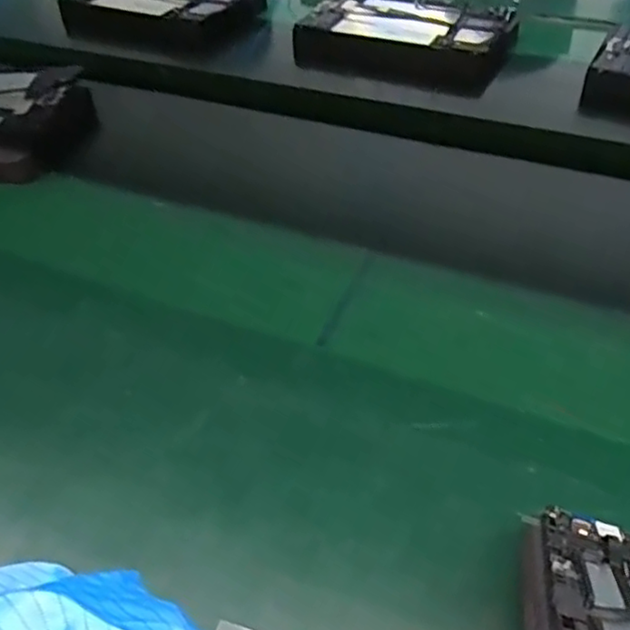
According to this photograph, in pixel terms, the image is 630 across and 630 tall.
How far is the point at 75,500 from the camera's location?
37.0 cm

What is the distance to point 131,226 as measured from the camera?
58.3cm

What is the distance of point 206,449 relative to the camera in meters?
0.387

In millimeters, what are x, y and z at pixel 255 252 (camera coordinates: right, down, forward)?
(-67, -71, 747)

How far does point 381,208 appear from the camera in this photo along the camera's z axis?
111.5cm

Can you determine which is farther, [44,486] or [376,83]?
[376,83]

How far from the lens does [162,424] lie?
1.329 ft

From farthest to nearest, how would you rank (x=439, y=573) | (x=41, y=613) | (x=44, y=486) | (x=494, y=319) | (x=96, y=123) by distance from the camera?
(x=96, y=123), (x=494, y=319), (x=44, y=486), (x=439, y=573), (x=41, y=613)

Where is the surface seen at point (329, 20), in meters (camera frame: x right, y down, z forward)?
(0.019, -0.361, 0.788)

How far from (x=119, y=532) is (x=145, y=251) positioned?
311 mm

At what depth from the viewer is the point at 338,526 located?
349 millimetres

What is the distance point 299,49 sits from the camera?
785mm

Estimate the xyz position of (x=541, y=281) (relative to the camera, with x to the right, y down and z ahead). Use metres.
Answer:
(0.383, -0.056, 1.080)

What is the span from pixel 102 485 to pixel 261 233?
1.395ft

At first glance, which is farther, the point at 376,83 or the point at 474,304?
the point at 376,83

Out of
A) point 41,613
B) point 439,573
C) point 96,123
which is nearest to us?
point 41,613

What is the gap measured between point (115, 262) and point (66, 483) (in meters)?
0.260

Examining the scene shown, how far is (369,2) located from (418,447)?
66.0 cm

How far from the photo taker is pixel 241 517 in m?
0.360

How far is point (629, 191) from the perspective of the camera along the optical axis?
0.995 metres

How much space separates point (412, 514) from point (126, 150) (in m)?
0.605

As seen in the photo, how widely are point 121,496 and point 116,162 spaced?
1.716 ft

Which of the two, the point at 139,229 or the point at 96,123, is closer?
the point at 139,229
